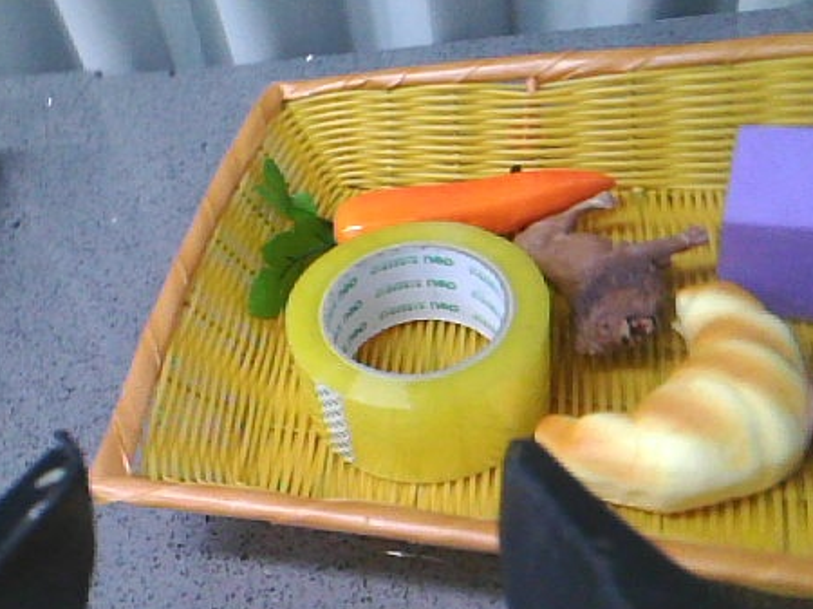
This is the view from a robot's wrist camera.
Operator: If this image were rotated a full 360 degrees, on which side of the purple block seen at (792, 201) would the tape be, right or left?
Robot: left
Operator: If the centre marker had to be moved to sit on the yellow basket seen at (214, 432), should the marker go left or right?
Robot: left
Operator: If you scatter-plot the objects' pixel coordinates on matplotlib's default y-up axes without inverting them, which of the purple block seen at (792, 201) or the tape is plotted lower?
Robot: the purple block
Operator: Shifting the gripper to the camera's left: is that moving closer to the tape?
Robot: no
